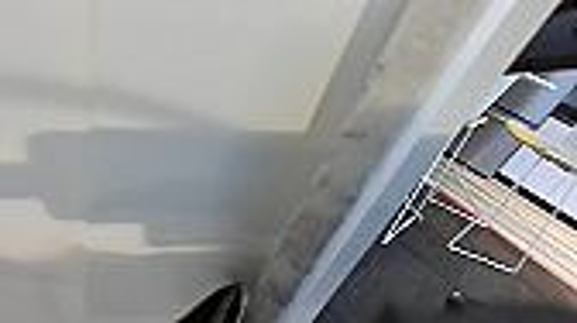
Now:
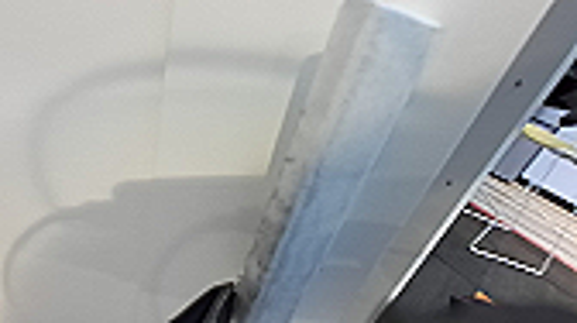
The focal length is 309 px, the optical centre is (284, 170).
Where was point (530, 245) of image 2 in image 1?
[508, 245]
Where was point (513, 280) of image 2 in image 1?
[489, 279]
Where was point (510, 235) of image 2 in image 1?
[486, 232]
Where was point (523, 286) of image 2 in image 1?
[498, 286]
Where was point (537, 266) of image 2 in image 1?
[513, 266]
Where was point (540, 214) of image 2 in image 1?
[520, 214]
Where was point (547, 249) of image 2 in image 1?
[524, 248]
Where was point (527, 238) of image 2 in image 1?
[506, 238]
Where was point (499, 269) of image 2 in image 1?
[476, 269]
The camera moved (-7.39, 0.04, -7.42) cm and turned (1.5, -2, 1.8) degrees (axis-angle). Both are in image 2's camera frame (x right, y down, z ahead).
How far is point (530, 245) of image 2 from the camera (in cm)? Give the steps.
Match in image 1: (508, 245)
Lens distortion: small
Without the rotation = (508, 245) rotated by (-1.5, 2, -1.8) degrees = (529, 248)
Shift in y = 248 − 245 = 3 px, too small to triangulate
Depth by eye ≈ 226.8 cm
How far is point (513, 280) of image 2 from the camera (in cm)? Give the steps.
Match in image 1: (489, 279)
Lens distortion: small
Without the rotation = (489, 279) rotated by (-1.5, 2, -1.8) degrees = (511, 284)
Shift in y = 284 − 280 = 4 px, too small to triangulate
Depth by eye ≈ 186.0 cm
